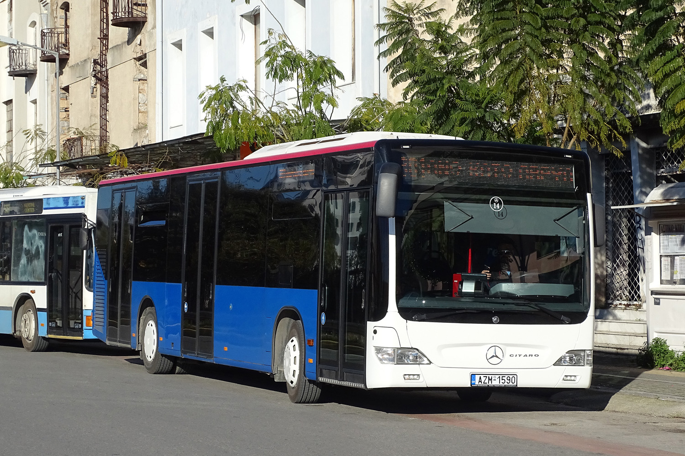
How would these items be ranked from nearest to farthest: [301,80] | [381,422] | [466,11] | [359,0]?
[381,422]
[466,11]
[301,80]
[359,0]

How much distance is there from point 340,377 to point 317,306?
89 centimetres

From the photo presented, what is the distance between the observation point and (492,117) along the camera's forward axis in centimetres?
1487

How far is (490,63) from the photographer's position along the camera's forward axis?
1445 cm

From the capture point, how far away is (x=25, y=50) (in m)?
41.5

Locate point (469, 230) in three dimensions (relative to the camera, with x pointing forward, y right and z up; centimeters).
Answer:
(1064, 127, -2)

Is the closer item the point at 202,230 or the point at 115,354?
the point at 202,230

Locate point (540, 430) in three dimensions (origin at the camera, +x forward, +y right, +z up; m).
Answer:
(10.14, 1.88, -1.93)

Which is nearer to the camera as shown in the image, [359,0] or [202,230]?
[202,230]

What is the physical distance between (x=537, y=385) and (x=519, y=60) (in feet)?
16.3

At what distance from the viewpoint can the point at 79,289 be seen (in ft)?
61.4

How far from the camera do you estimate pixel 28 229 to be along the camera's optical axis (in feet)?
65.5

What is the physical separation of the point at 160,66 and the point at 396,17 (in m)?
17.2

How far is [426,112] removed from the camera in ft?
50.8

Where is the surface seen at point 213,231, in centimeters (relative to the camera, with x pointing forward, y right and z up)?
(1405, -170, -5)

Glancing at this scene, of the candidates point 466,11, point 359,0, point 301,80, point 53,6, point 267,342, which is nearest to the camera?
point 267,342

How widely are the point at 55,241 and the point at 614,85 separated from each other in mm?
10482

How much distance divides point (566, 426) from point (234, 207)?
5.19 m

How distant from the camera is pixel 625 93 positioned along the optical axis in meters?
14.2

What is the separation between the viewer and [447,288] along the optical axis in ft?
34.8

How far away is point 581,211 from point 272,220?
3.65 m

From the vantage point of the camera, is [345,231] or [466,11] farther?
[466,11]

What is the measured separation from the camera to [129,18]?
108ft
